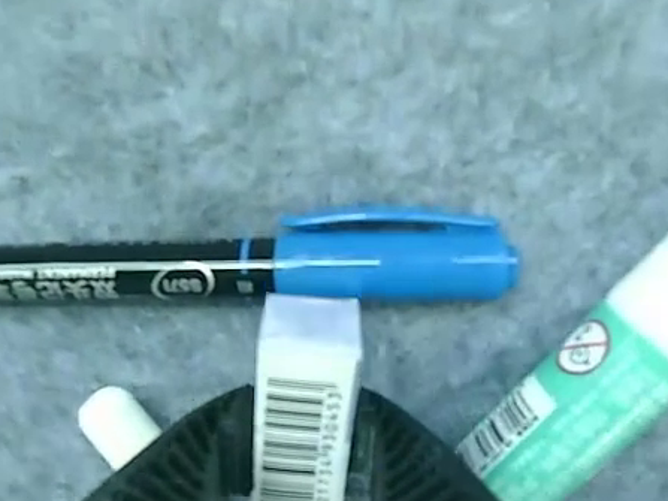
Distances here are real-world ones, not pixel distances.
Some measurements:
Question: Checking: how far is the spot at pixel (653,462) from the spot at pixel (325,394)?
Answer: Looks like 7.2cm.

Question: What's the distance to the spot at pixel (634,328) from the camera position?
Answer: It's about 10.6cm away.

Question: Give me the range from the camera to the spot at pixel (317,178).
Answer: About 11.8cm from the camera.

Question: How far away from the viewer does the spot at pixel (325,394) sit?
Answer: Maybe 10.0cm.

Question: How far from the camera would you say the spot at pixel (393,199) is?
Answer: Roughly 11.8cm from the viewpoint.

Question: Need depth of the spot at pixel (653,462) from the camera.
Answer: It's about 12.9cm away.

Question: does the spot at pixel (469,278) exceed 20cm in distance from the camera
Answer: no

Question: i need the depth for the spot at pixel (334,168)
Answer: It's about 11.7cm away.

